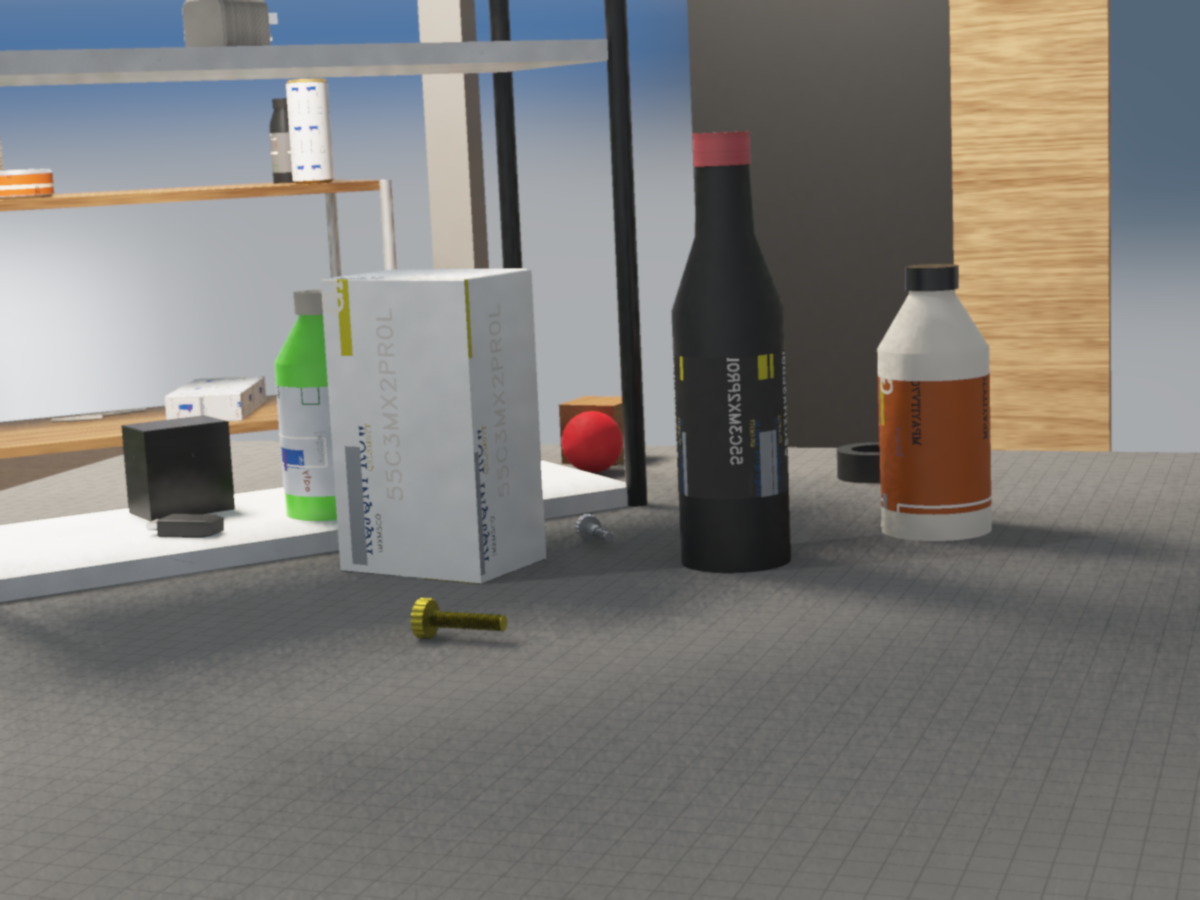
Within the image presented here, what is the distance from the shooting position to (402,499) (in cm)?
105.3

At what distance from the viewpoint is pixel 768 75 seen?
3319 millimetres

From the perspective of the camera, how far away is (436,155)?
2.895 metres

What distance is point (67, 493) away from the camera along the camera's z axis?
1376 millimetres

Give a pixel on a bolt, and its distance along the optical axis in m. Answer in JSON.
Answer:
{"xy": [592, 528], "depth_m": 1.125}

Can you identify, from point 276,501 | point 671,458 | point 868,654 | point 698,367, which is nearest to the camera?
point 868,654

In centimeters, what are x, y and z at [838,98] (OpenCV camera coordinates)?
(40.2, -59.2, 328.5)

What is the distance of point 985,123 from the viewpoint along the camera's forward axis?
3053 millimetres

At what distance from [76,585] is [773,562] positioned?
0.380 m

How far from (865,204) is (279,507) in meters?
2.227

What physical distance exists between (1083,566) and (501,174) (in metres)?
0.516

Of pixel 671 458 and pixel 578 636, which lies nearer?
pixel 578 636

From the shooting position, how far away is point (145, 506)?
119.2 centimetres

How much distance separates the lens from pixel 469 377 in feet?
3.339

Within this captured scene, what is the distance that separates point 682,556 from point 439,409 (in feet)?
0.506

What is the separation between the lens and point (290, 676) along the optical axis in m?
0.873

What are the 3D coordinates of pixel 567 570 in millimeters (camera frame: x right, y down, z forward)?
(-18, 65, 1060)
